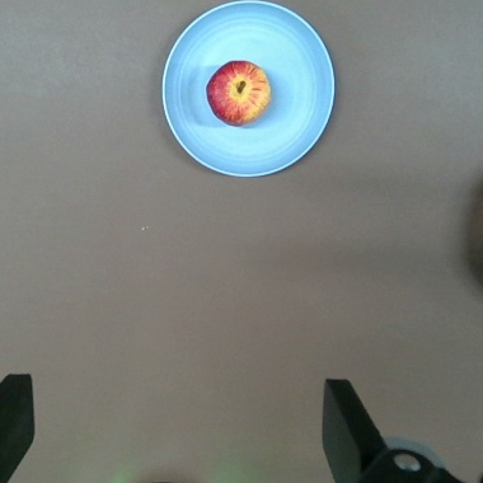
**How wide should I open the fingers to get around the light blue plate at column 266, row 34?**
0.198 m

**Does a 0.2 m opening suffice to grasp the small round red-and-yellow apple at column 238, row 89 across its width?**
Yes

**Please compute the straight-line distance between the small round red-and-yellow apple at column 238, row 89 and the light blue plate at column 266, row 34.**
0.091 m

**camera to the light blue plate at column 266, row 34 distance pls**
0.572 m

